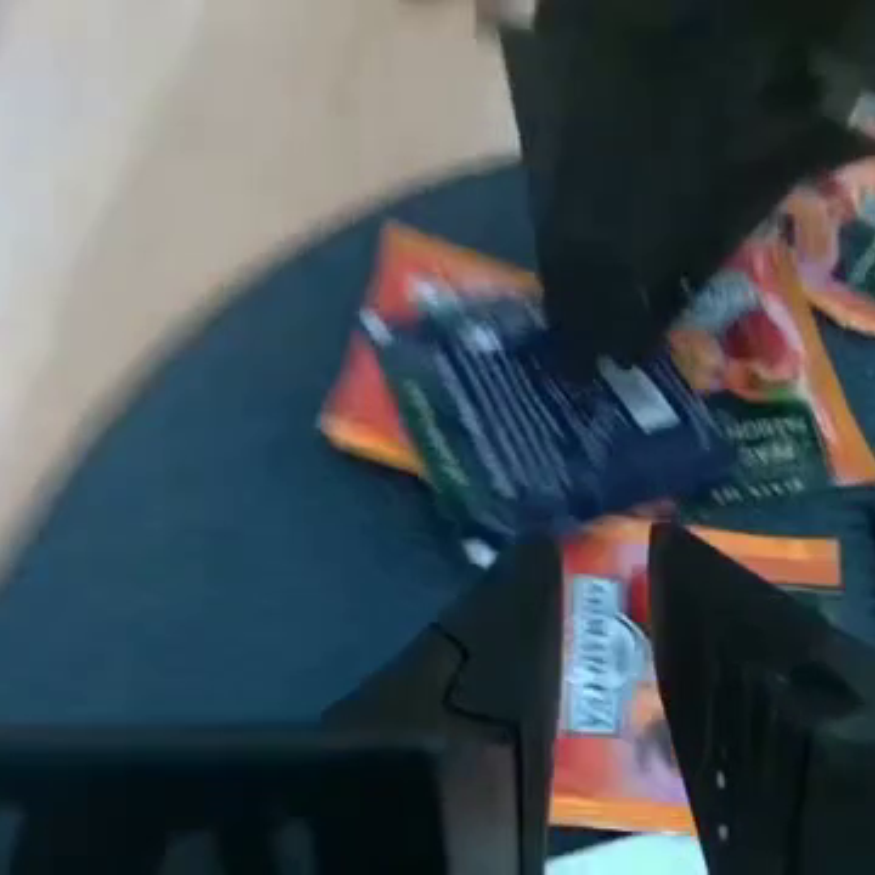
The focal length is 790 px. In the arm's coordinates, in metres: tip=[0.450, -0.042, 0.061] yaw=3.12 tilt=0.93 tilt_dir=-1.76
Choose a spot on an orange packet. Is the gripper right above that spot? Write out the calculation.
Orange packet: at (601, 657)
Going straight down, the gripper lands at: (495, 682)
Gap right in the image ≈ 0.022 m
Gap up in the image ≈ 0.004 m
Image right, in the arm's axes = (cos(yaw), sin(yaw)) = (cos(3.12), sin(3.12)) = (-1.000, 0.022)
Image up, in the arm's axes = (-sin(yaw), cos(yaw)) = (-0.022, -1.000)
Move = gap right · image right + gap up · image up = 0.022 · (-1.000, 0.022) + 0.004 · (-0.022, -1.000) = (-0.022, -0.004) m
Goal = tip + move = (0.450, -0.042) + (-0.022, -0.004) = (0.428, -0.046) m
Length of the move = √((-0.022)² + (-0.004)²) = 0.022 m
Lined up (within 0.02 m)? 0.022 ≥ 0.02, so no
